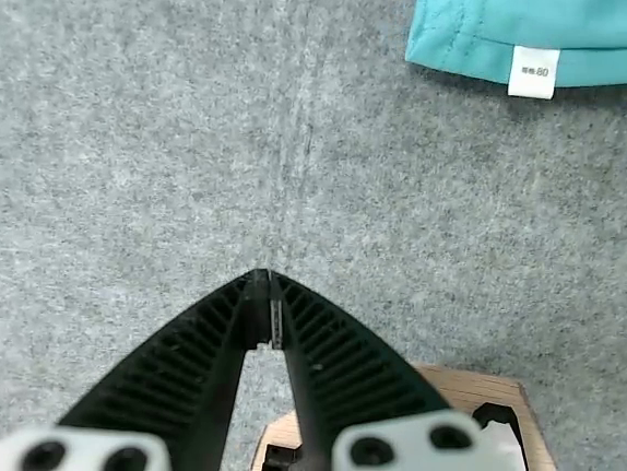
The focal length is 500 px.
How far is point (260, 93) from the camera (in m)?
0.19
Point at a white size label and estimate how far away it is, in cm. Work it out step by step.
Position in the image: (534, 69)
Edges: (530, 98), (536, 48)
Size in pixels = sqrt((536 - 530)**2 + (98 - 48)**2) = 50 px
Actual size ~ 1.7 cm
Distance from the camera = focal length * actual size / size in pixels = 500 * 1.7 / 50 = 17.0 cm
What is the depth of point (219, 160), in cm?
20.0
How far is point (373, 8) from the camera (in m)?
0.18
